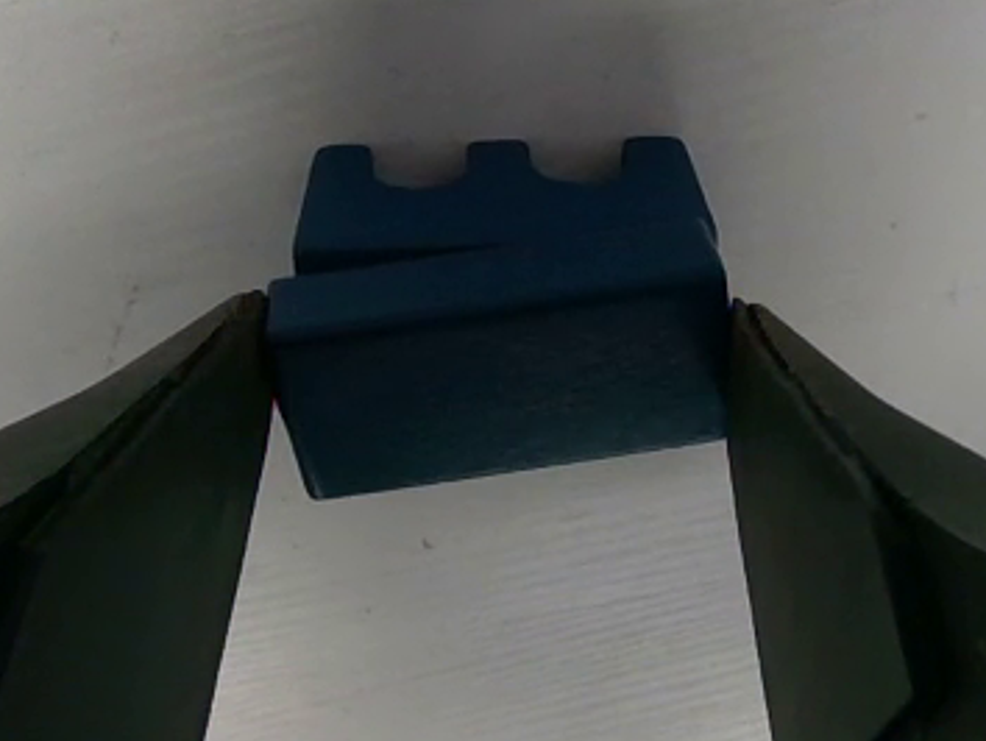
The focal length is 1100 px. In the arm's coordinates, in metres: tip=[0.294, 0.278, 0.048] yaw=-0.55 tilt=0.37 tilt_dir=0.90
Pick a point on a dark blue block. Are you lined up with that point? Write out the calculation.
Dark blue block: pixel (360, 221)
Spot straight below the gripper: (503, 330)
Offset right in the picture ≈ -0.020 m
Offset up in the picture ≈ 0.009 m
Picture right, in the arm's axes = (cos(yaw), sin(yaw)) = (cos(-0.55), sin(-0.55)) = (0.853, -0.523)
Picture up, in the arm's axes = (-sin(yaw), cos(yaw)) = (0.523, 0.853)
Move = offset right × picture right + offset up × picture up = -0.020 × (0.853, -0.523) + 0.009 × (0.523, 0.853) = (-0.012, 0.018) m
Goal = tip + move = (0.294, 0.278) + (-0.012, 0.018) = (0.282, 0.296) m
Length of the move = √((-0.012)² + 0.018²) = 0.022 m
Lined up (within 0.02 m)? 0.022 ≥ 0.02, so no
